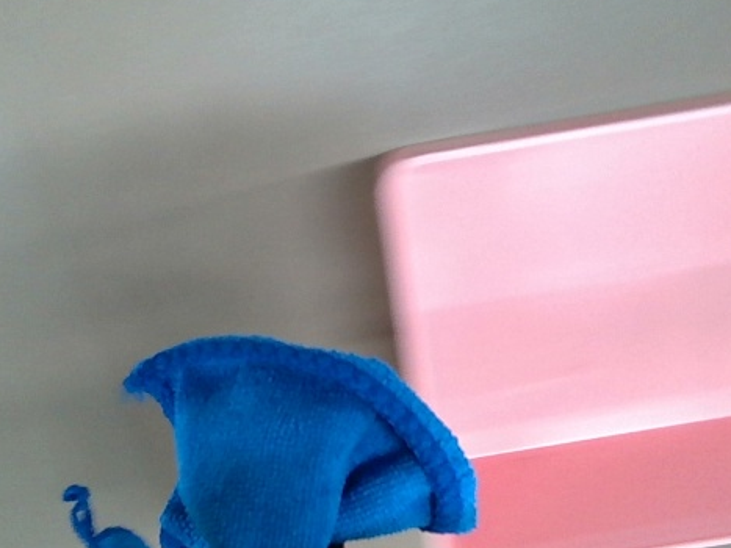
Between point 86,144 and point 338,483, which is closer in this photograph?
point 338,483

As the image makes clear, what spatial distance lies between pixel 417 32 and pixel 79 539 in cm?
40.2

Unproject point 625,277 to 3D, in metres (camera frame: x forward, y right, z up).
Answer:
(0.388, 0.162, -0.003)

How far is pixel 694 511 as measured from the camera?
36.7 centimetres

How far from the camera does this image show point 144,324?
366 mm

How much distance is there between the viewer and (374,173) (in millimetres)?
351

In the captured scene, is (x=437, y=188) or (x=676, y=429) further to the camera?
(x=676, y=429)

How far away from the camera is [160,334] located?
1.210 ft

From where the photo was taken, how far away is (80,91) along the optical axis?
0.322 m

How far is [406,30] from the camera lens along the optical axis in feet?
1.080

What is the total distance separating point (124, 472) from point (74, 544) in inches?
2.94

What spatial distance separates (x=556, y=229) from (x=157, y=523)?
0.335m

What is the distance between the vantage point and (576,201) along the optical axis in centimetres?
36.9

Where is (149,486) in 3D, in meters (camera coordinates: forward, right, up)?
(0.402, -0.149, -0.147)

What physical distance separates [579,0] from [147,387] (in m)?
0.304

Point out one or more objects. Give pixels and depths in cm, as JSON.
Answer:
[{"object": "pink bin", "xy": [604, 318], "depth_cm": 39.5}]

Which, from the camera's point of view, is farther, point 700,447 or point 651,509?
point 700,447

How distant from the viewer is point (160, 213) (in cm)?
34.6
